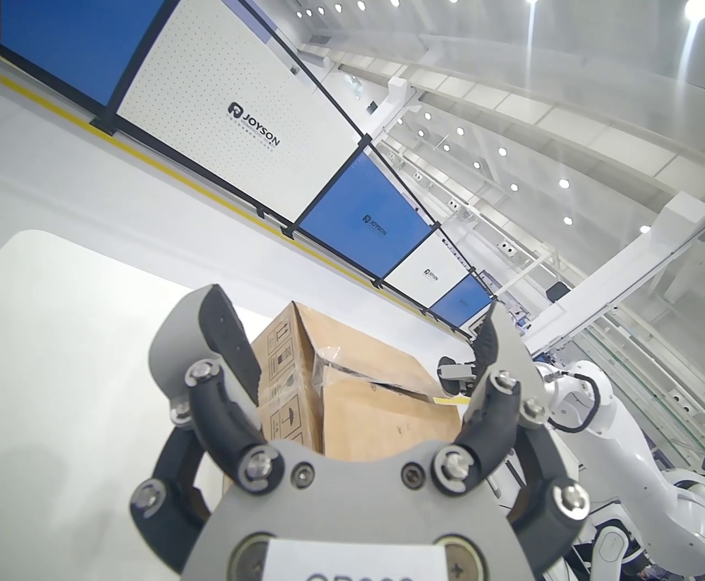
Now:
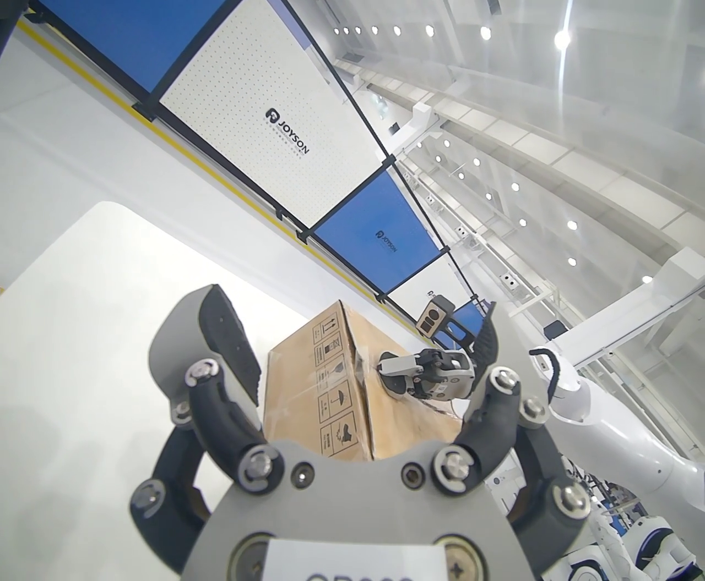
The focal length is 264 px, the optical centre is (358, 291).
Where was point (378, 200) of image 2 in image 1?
[360, 184]
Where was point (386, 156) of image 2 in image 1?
[361, 137]
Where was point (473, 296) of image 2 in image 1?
[471, 269]
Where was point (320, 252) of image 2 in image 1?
[309, 245]
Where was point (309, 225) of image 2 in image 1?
[293, 220]
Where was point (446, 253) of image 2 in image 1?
[437, 229]
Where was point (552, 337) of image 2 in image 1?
[555, 299]
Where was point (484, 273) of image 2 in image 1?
[481, 244]
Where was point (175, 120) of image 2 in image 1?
[136, 130]
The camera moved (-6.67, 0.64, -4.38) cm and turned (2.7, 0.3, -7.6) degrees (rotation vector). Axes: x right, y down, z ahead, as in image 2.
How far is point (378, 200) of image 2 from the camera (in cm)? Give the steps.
Match in image 1: (360, 184)
Lens distortion: small
Corrected for the turn = (360, 184) rotated by (-2.7, -0.3, 7.6) degrees = (372, 199)
Parallax in x = 372 − 378 = -6 px, too small to triangulate
Depth ≈ 260.1 cm
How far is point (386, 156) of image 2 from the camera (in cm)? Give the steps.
Match in image 1: (361, 137)
Lens distortion: small
Corrected for the turn = (361, 137) rotated by (-2.7, -0.3, 7.6) degrees = (379, 155)
Parallax in x = 379 − 386 = -7 px, too small to triangulate
Depth ≈ 232.6 cm
